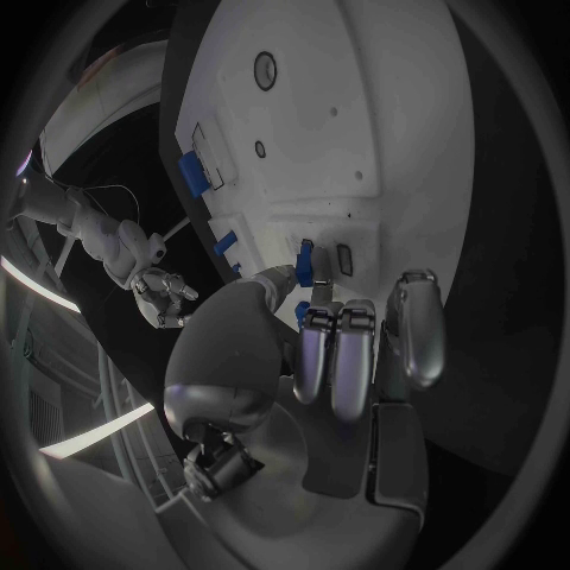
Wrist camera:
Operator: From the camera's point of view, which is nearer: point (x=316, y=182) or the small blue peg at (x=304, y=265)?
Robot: point (x=316, y=182)
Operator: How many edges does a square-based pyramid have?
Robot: Eight edges
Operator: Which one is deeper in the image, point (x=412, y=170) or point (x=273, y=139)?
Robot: point (x=273, y=139)
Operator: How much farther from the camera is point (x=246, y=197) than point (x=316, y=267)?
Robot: 2.6 inches
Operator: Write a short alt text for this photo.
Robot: A fisheye view of a robot hand reaching toward blue parts on a pale board, with another robot arm at the left.
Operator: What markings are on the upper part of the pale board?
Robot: Dark-outlined round shapes
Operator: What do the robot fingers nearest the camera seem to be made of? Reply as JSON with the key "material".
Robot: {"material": "metal or hard plastic"}
